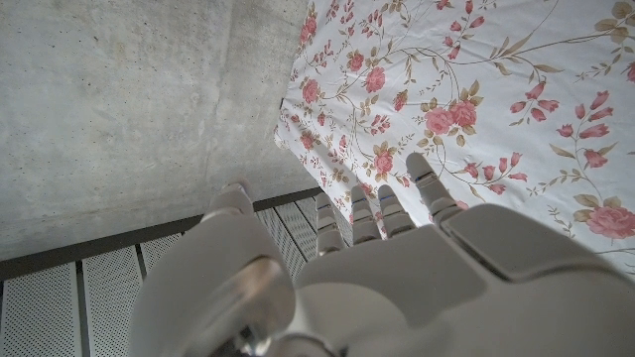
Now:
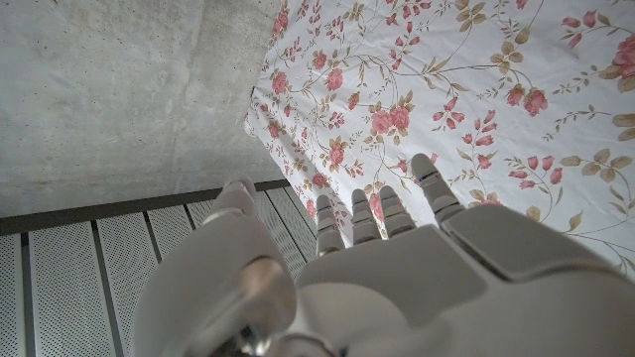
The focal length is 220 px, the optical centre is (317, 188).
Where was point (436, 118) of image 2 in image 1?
[515, 110]
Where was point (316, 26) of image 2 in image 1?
[348, 25]
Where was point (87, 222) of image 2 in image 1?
[132, 246]
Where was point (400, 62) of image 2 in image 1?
[459, 50]
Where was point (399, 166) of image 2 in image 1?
[467, 170]
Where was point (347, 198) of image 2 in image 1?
hidden
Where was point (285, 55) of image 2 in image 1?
[315, 61]
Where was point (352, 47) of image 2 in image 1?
[395, 41]
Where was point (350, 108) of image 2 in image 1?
[397, 109]
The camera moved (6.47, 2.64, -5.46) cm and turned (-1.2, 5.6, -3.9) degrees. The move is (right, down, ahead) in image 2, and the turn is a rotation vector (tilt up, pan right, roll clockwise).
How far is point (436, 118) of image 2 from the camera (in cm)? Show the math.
Match in image 1: (515, 110)
Lens distortion: small
With the camera's turn undone = (515, 110) rotated by (1.2, -5.6, 3.9) degrees = (485, 123)
Disparity in x = 485 - 436 = 49 px
Pixels from centre = 485 - 317 = 168 px
Depth = (focal length · move right - pixels from centre · move ahead) / disparity = (220 · 6.47 - 168 · (-5.46)) / 49 = (1423.4 - (-917.28)) / 49 = 2340.68 / 49 = 47.8 cm
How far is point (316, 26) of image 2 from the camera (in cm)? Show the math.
Match in image 1: (348, 25)
Lens distortion: small, but non-square pixels can throw off triangulation
Depth ≈ 70.4 cm
